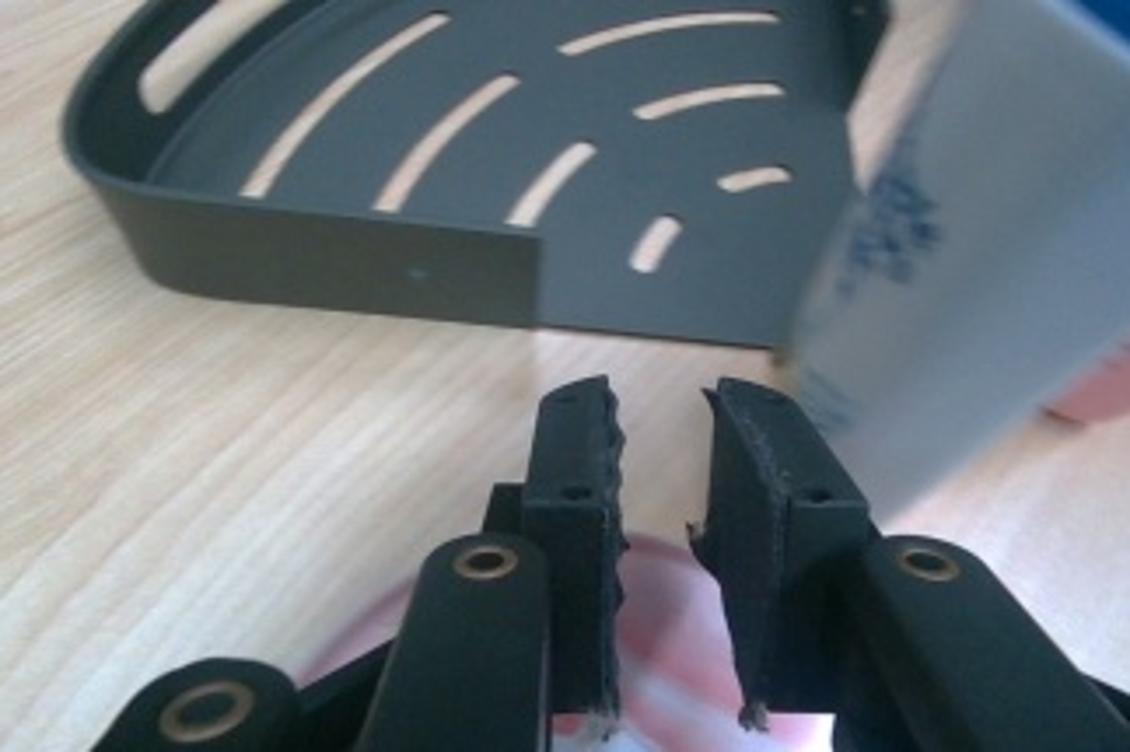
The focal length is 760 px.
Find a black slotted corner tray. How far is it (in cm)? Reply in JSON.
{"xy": [330, 232], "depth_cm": 18.8}
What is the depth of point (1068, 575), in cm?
20.0
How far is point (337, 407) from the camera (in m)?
0.203
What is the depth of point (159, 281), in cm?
21.3
